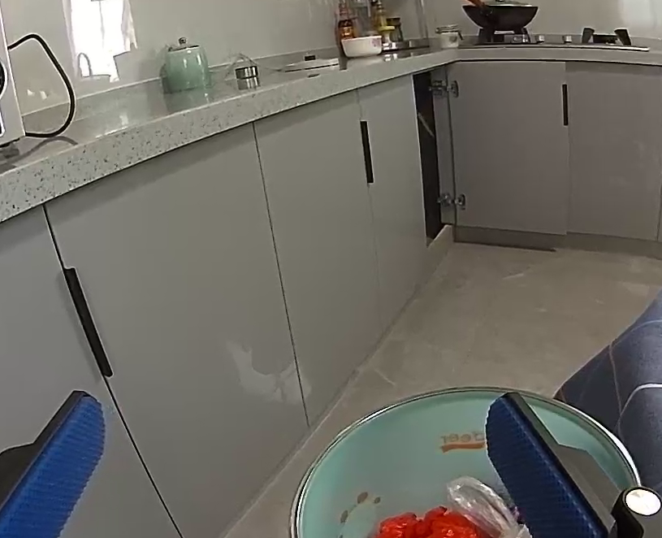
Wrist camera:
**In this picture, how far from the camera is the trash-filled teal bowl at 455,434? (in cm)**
Close to 38.2 centimeters.

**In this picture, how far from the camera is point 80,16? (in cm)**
Close to 101.9 centimeters.

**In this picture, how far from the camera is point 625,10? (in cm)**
Close to 174.0 centimeters.

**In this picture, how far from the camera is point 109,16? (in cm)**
Close to 110.0 centimeters.

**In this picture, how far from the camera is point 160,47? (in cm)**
Close to 127.3 centimeters.

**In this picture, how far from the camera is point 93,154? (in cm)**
Close to 50.0 centimeters.

